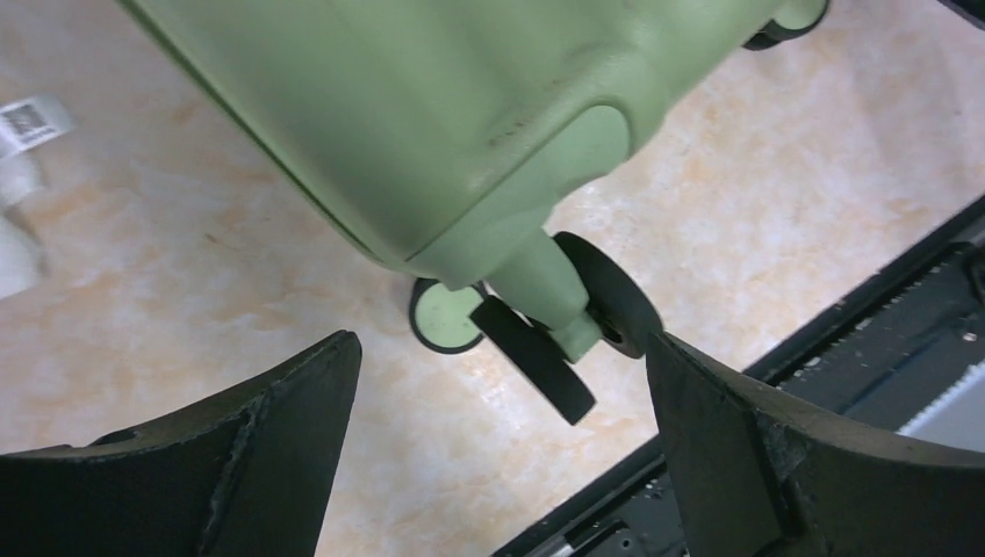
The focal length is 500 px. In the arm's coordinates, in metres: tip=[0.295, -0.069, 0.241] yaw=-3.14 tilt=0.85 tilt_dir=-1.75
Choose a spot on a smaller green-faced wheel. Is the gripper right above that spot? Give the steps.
Smaller green-faced wheel: pixel (446, 331)
Spot straight below the gripper: (480, 326)
Error right in the picture ≈ 0.002 m
Error up in the picture ≈ -0.023 m
Picture right, in the arm's axes = (cos(yaw), sin(yaw)) = (cos(-3.14), sin(-3.14)) = (-1.000, -0.002)
Picture up, in the arm's axes = (-sin(yaw), cos(yaw)) = (0.002, -1.000)
Move = error right × picture right + error up × picture up = 0.002 × (-1.000, -0.002) + (-0.023) × (0.002, -1.000) = (-0.002, 0.023) m
Goal = tip + move = (0.295, -0.069) + (-0.002, 0.023) = (0.293, -0.046) m
Length of the move = √((-0.002)² + 0.023²) = 0.023 m
Lined up (within 0.02 m)? 0.023 ≥ 0.02, so no
